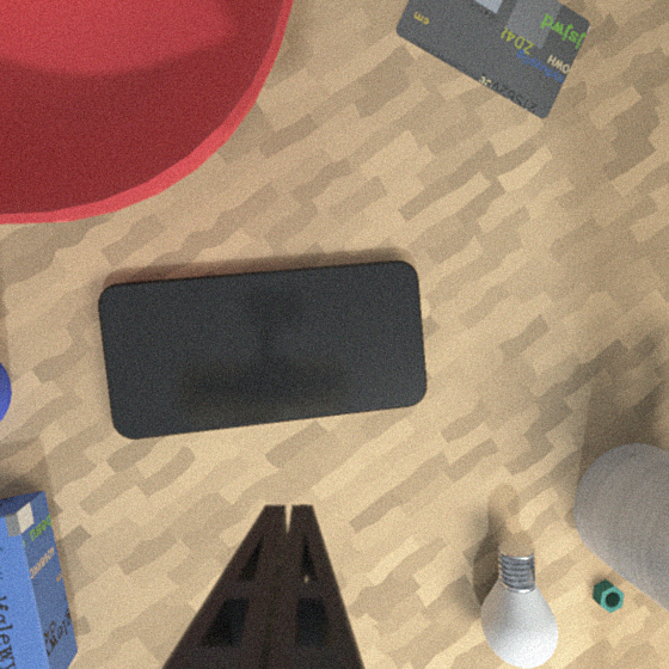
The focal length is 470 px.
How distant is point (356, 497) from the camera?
236mm

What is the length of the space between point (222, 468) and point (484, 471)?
0.431 ft

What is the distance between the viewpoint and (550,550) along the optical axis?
25.0 centimetres

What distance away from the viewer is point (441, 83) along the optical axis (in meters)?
0.230

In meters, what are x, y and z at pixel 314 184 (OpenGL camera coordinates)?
(-0.009, 0.071, -0.225)

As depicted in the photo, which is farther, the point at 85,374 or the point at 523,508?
the point at 523,508

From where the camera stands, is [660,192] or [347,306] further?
[660,192]

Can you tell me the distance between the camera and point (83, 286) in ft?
0.704

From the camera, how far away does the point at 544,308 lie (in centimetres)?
24.2

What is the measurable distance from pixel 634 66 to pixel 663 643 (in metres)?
0.308

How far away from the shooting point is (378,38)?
22.5cm

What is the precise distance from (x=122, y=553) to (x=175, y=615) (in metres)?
0.040

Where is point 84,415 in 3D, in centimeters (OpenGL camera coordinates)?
(-11.5, -3.7, -21.8)

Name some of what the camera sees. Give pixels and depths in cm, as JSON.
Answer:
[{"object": "card", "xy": [501, 43], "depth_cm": 23.1}, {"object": "nut", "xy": [613, 599], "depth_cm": 25.3}, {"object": "bulb", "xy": [519, 611], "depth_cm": 21.9}, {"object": "phone", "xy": [262, 347], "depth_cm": 21.8}]

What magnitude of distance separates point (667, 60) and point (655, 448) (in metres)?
0.199

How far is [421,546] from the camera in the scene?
241 mm

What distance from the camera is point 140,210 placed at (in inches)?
8.50
